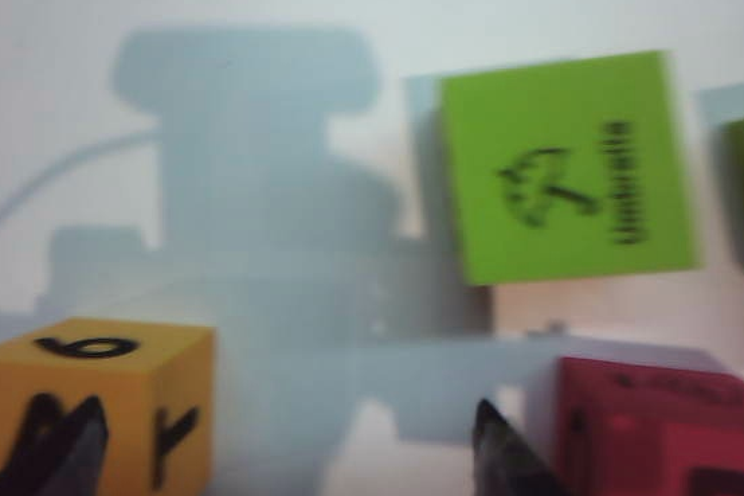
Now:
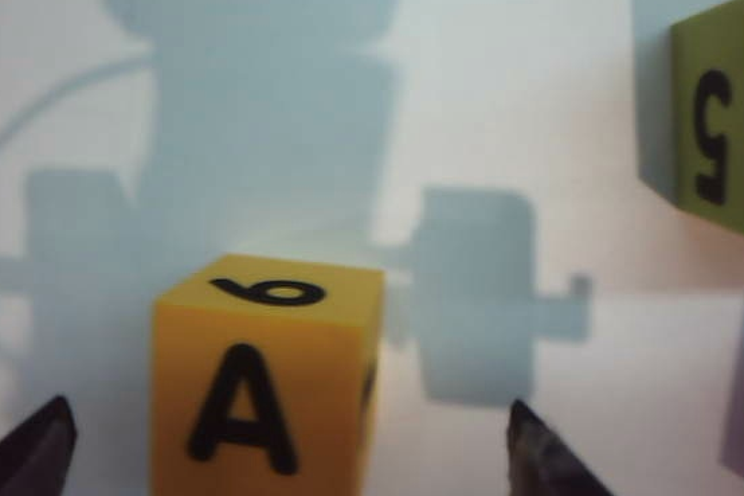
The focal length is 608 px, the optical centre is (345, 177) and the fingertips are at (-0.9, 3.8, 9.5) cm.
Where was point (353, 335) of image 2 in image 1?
[138, 382]
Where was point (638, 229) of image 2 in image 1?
[425, 281]
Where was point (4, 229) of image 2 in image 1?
out of view
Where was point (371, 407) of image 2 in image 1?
[189, 451]
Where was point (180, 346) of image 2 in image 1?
out of view
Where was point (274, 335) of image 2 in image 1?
[71, 385]
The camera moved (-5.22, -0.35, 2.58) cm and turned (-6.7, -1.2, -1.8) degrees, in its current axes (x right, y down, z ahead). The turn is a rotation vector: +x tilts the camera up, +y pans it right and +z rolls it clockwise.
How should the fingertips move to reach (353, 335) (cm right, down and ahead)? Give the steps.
In image 1: (138, 382)
Lens distortion: small
With the camera's turn undone = (138, 382) rotated by (6.7, 1.2, 1.8) degrees = (153, 298)
Shift in x = 153 - 353 = -200 px
Pixels from centre = 153 - 345 = -192 px
Depth = (focal length · move right - pixels from centre · move ahead) / shift = (608 · (-5.22) - (-192) · 2.58) / (-200) = (-3173.76 - (-495.36)) / (-200) = -2678.4 / (-200) = 13.4 cm
Right of the camera = (x - centre x) · depth / focal length = (353 - 345) · 13.4 / 608 = 0.2 cm
Down from the camera = (y - centre y) · depth / focal length = (335 - 177) · 13.4 / 608 = 3.5 cm
From the fingertips = (right, down, depth) - fingertips = (0.2, 3.5, 13.4) - (-0.9, 3.8, 9.5) = (1.1, -0.3, 3.9) cm
Would the fingertips close on that exact spot? no
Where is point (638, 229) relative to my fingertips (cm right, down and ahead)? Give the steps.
In image 1: (425, 281)
Lens distortion: small
With the camera's turn undone = (425, 281) rotated by (6.7, 1.2, 1.8) degrees = (435, 212)
Shift in x = 435 - 638 = -203 px
Pixels from centre = 435 - 345 = 90 px
Depth = (focal length · move right - pixels from centre · move ahead) / shift = (608 · (-5.22) - 90 · 2.58) / (-203) = (-3173.76 - 232.2) / (-203) = -3405.96 / (-203) = 16.8 cm
Right of the camera = (x - centre x) · depth / focal length = (638 - 345) · 16.8 / 608 = 8.1 cm
Down from the camera = (y - centre y) · depth / focal length = (229 - 177) · 16.8 / 608 = 1.4 cm
From the fingertips = (right, down, depth) - fingertips = (8.1, 1.4, 16.8) - (-0.9, 3.8, 9.5) = (9.0, -2.4, 7.3) cm
Would the fingertips close on that exact spot? no
